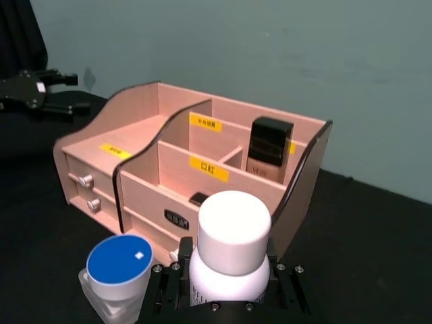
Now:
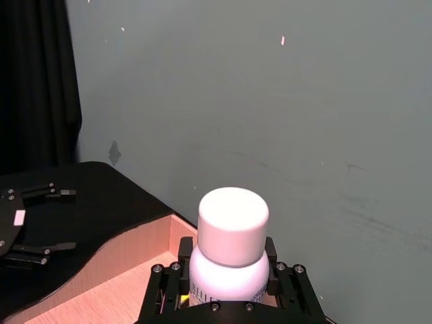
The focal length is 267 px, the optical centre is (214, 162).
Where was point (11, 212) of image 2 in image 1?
[33, 84]
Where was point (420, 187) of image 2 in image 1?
[332, 38]
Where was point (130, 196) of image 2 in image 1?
hidden
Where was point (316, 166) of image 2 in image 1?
[263, 40]
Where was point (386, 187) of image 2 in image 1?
[312, 44]
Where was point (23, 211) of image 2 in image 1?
[42, 84]
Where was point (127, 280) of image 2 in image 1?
[133, 127]
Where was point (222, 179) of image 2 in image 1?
[192, 73]
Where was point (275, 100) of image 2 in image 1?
out of view
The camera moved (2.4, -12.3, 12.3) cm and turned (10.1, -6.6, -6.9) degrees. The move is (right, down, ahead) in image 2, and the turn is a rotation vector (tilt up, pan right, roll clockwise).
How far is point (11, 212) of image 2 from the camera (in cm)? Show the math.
In image 1: (33, 84)
Lens distortion: small
Corrected for the turn = (33, 84) rotated by (-10.1, 6.6, 6.9) degrees = (87, 119)
Shift in y = 119 - 212 = -93 px
Pixels from centre = 119 - 162 = -43 px
Depth = (focal length * move down - pixels from centre * move ahead) / shift = (267 * (-12.3) - (-43) * 12.3) / (-93) = (-3284.1 - (-528.9)) / (-93) = -2755.2 / (-93) = 29.6 cm
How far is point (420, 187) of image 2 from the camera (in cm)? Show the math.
In image 1: (332, 38)
Lens distortion: small
Corrected for the turn = (332, 38) rotated by (-10.1, 6.6, 6.9) degrees = (374, 102)
Shift in y = 102 - 187 = -85 px
Pixels from centre = 102 - 162 = -60 px
Depth = (focal length * move down - pixels from centre * move ahead) / shift = (267 * (-12.3) - (-60) * 12.3) / (-85) = (-3284.1 - (-738)) / (-85) = -2546.1 / (-85) = 30.0 cm
